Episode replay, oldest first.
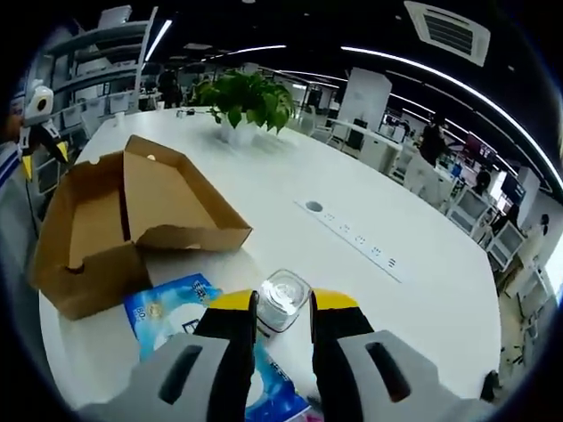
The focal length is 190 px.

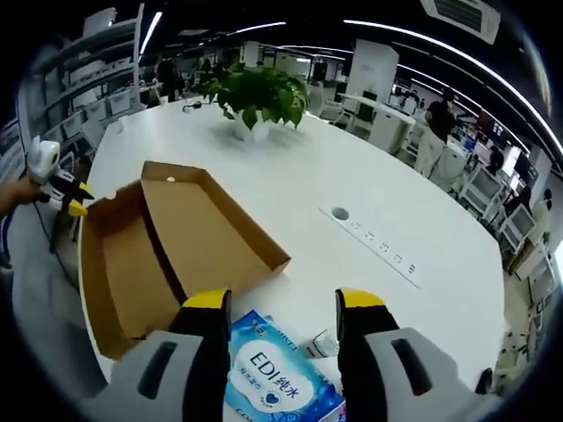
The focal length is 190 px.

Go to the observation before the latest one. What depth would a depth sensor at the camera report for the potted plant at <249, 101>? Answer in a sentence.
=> Judging by eye, the potted plant at <249, 101> is 53.6 centimetres from the camera.
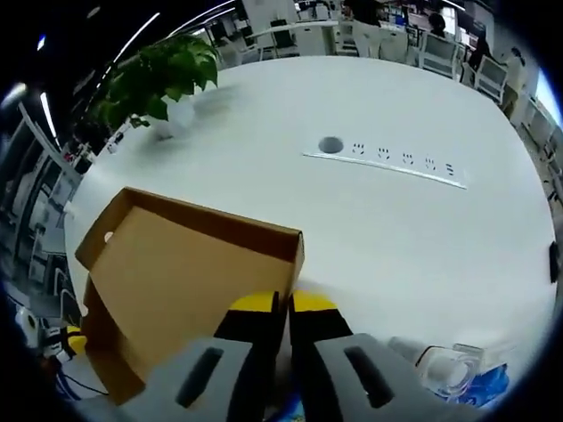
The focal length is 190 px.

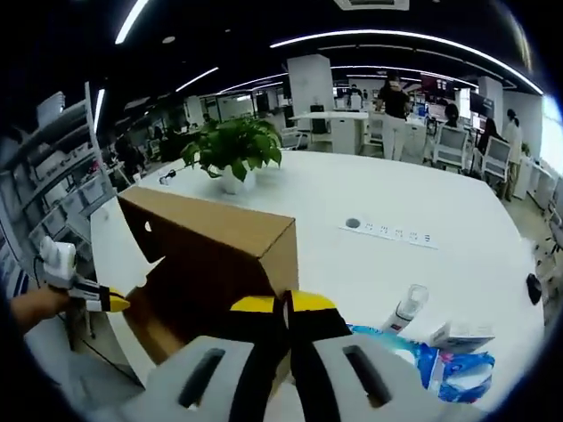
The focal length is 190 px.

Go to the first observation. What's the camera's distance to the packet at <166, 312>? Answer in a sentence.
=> The camera sees the packet at <166, 312> at a depth of 13.2 centimetres.
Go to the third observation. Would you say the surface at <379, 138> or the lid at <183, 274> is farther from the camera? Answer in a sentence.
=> Ranking the surface at <379, 138> and the lid at <183, 274> by depth, the farther comes out as the surface at <379, 138>.
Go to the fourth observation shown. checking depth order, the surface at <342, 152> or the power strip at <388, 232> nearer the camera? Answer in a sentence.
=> In the comparison between the surface at <342, 152> and the power strip at <388, 232>, the closer to the camera is the power strip at <388, 232>.
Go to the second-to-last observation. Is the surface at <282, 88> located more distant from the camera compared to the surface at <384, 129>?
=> yes
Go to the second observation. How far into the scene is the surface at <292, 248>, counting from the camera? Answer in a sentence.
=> The distance between the lens and the surface at <292, 248> is 34.0 centimetres.
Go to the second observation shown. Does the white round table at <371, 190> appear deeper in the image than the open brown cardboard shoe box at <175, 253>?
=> yes
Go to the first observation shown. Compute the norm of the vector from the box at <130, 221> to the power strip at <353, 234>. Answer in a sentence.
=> Measured point to point, the box at <130, 221> and the power strip at <353, 234> are 37.8 centimetres apart.
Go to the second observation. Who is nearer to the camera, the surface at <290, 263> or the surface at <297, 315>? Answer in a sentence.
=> When the surface at <290, 263> and the surface at <297, 315> are compared by distance to the camera, the closer is the surface at <297, 315>.
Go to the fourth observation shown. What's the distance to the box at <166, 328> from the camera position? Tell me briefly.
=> The depth at the box at <166, 328> is 26.1 centimetres.
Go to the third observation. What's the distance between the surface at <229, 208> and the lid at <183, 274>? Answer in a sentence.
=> The vector from the surface at <229, 208> to the lid at <183, 274> has a length of 13.3 centimetres.
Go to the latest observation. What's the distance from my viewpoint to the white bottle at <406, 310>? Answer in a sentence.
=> The white bottle at <406, 310> appears at a camera distance of 16.8 centimetres.
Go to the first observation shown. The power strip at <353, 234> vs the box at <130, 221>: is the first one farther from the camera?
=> yes
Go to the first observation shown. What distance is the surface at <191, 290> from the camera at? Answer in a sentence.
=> The distance between the lens and the surface at <191, 290> is 16.0 centimetres.
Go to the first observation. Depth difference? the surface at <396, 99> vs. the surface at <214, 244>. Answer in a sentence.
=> The camera's distance to the surface at <396, 99> is greater than its distance to the surface at <214, 244> by 413.4 centimetres.
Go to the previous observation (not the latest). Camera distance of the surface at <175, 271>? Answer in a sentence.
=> The surface at <175, 271> has a depth from the camera of 15.8 centimetres.
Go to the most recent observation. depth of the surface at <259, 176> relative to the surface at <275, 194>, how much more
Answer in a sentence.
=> Relative to the surface at <275, 194>, the surface at <259, 176> is further back by 16.6 centimetres.
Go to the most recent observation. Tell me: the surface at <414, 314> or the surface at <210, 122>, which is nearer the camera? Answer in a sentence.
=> Checking the surface at <414, 314> against the surface at <210, 122>, the one with less depth is the surface at <414, 314>.
